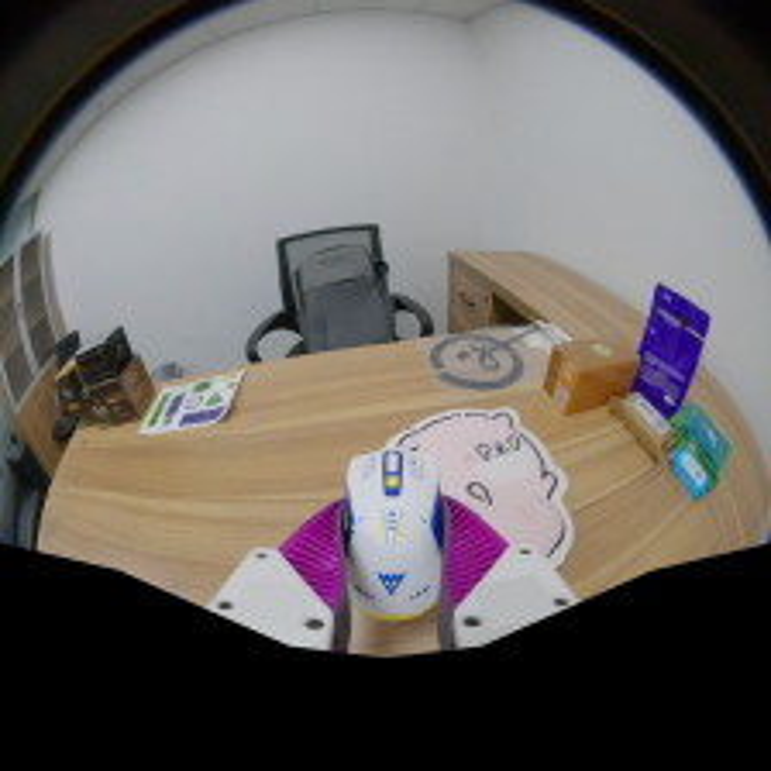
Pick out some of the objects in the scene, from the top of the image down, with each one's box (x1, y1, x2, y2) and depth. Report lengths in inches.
black mesh office chair: [244, 224, 434, 361], 40.7 in
wooden cabinet: [447, 255, 537, 334], 41.4 in
brown cardboard box: [544, 337, 640, 416], 12.9 in
green and white booklet: [141, 372, 244, 434], 17.9 in
pink mouse pad: [389, 410, 575, 568], 12.4 in

